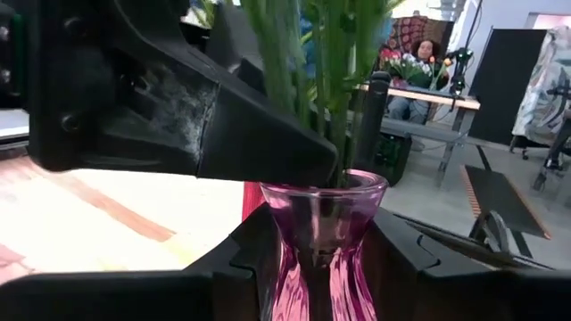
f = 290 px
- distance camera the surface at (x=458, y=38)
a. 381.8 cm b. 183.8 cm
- a
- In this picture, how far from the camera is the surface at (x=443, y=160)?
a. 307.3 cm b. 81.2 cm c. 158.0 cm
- a
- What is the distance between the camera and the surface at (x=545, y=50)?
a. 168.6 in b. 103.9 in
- a
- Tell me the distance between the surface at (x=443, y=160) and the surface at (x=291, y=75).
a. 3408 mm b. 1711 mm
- a
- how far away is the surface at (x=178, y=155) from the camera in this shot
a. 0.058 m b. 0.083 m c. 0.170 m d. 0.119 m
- b
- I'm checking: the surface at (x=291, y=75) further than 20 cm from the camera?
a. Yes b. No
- b
